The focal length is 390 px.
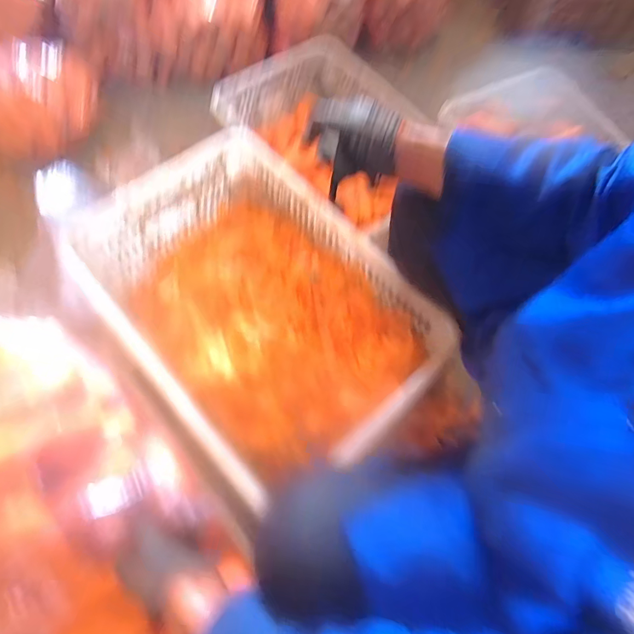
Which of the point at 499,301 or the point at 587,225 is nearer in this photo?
the point at 587,225

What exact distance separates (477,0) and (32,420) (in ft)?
5.130

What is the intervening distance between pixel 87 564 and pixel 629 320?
61.8 centimetres

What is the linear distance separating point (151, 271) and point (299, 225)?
1.086ft

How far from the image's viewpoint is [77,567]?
47.9cm

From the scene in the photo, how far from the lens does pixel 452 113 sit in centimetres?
92.5

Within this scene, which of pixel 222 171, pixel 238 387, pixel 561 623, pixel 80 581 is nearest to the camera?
pixel 561 623

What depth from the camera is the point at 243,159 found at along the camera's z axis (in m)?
0.777

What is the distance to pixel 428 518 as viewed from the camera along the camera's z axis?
1.285 ft

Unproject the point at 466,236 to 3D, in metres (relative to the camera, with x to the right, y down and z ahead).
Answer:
(0.185, -0.099, 0.486)

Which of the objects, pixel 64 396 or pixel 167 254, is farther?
pixel 167 254

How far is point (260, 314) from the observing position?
2.386 feet

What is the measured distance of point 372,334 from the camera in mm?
715

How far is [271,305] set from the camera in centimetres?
73.7

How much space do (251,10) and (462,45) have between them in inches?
27.99

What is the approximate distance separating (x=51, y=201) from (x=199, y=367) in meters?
0.383

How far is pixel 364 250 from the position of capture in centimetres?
70.5

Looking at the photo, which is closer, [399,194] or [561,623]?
[561,623]

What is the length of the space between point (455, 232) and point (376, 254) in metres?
0.220

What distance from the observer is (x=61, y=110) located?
3.488ft

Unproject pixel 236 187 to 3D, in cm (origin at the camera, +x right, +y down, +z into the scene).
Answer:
(-17.8, -28.5, 86.3)

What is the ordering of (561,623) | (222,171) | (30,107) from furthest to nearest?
1. (30,107)
2. (222,171)
3. (561,623)

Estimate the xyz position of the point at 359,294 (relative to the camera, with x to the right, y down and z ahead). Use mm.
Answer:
(80, -43, 734)
